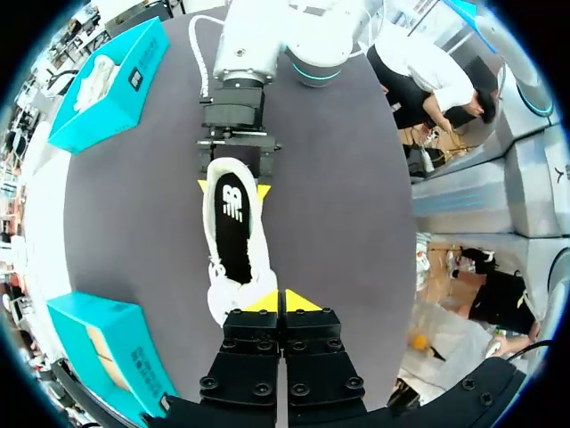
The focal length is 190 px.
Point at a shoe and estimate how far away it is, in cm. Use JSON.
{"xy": [228, 234], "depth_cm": 29.0}
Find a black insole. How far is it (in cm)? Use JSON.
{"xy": [230, 196], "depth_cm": 29.4}
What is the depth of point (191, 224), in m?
0.317
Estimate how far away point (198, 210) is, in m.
0.320
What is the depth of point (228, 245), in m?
0.288
